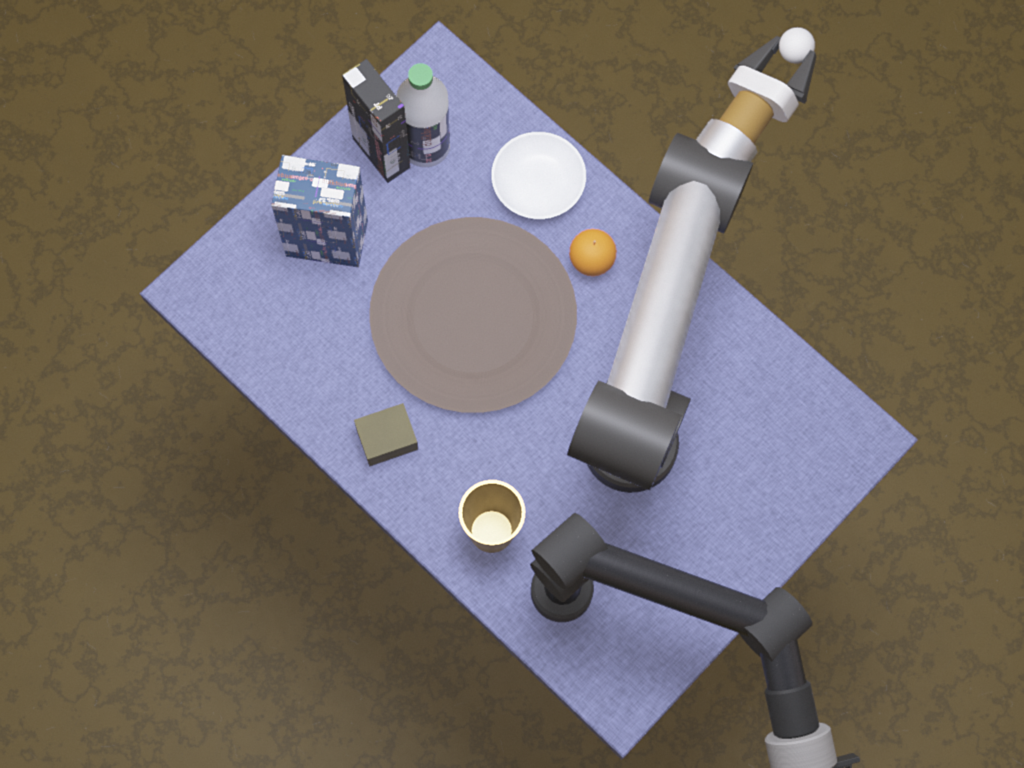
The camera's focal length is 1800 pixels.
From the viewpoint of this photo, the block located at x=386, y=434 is 2.25 m away.
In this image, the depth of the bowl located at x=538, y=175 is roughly 2.39 m.
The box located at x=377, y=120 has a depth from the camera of 2.22 m.
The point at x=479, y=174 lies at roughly 2.40 m from the camera.
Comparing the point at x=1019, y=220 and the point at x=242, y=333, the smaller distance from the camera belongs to the point at x=242, y=333.
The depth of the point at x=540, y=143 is 2.40 m.
